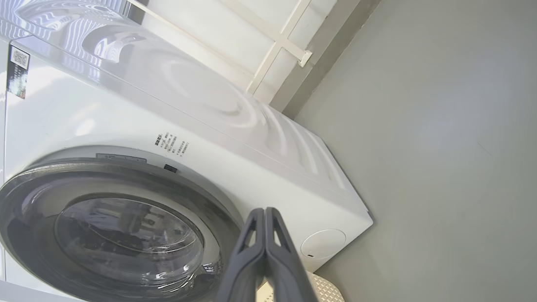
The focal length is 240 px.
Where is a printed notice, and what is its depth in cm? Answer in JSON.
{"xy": [171, 143], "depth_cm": 35.7}
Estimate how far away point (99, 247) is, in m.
0.49
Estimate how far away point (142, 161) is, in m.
0.35
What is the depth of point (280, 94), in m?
1.15
